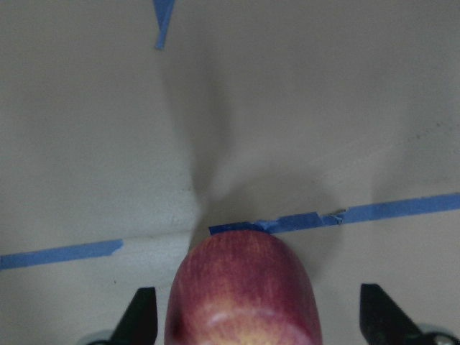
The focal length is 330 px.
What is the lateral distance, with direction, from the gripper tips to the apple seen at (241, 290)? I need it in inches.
left: 0.3 inches
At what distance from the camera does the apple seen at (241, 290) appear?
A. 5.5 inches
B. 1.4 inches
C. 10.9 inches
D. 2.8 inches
A
